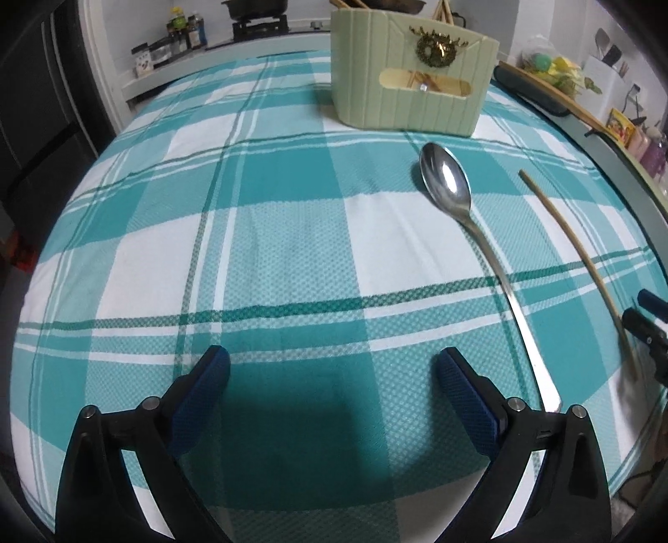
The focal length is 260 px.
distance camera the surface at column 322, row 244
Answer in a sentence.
The depth is 5.7 inches.
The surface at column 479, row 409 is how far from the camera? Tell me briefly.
Estimated at 2.7 inches.
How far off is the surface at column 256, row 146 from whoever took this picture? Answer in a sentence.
I'd estimate 8.0 inches.
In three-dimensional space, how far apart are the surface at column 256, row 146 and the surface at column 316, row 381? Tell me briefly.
Roughly 7.8 inches.
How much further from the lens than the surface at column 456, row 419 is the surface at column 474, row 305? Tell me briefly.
Looks like 1.2 inches.
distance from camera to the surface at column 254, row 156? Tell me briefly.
7.7 inches or so.
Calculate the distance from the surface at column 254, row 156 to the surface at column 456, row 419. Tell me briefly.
Around 9.0 inches, point to point.
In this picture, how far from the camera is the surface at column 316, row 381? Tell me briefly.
4.2 inches.
